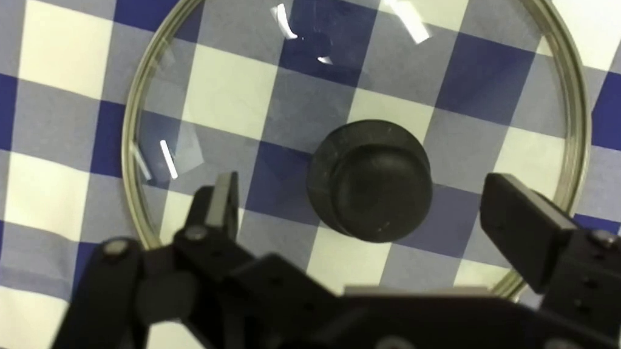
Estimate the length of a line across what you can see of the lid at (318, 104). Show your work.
Real span ≈ 24.0 cm
Endpoints: (129, 101), (586, 109)
Span in the image = sqrt((586 - 129)^2 + (109 - 101)^2) = 457 px
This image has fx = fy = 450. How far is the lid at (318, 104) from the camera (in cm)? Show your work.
Depth = focal length * real span / span in the image = 450 * 24.0 / 457 = 23.6 cm
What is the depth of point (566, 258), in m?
0.100
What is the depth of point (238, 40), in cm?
23.1
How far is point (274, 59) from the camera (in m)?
0.234
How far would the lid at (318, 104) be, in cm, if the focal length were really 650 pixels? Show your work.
Depth = focal length * real span / span in the image = 650 * 24.0 / 457 = 34.1 cm
